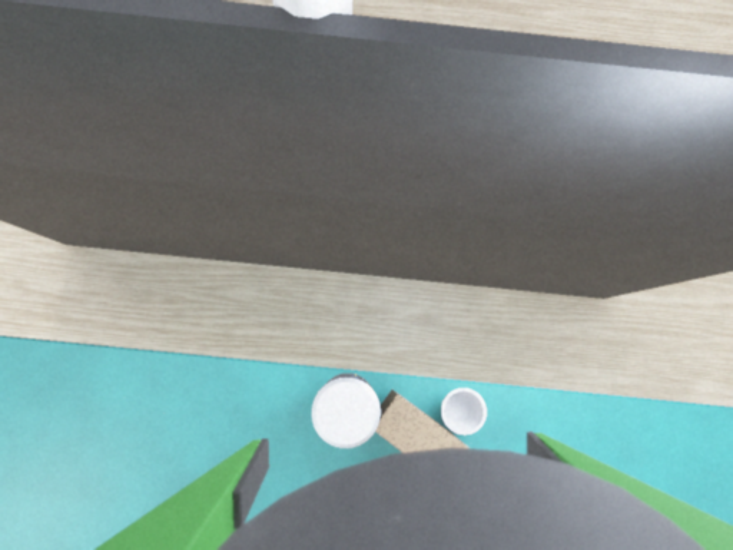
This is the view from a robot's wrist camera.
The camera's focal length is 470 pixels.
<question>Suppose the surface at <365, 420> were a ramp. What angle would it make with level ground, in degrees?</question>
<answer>1</answer>
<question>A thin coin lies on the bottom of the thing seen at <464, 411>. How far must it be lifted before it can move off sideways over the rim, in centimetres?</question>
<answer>4</answer>
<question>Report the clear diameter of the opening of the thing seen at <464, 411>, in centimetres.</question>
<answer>5</answer>
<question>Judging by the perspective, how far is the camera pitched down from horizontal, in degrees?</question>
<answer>80</answer>
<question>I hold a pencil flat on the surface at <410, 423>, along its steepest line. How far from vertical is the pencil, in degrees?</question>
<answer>90</answer>
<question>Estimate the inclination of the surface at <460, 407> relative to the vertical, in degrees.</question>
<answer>89</answer>
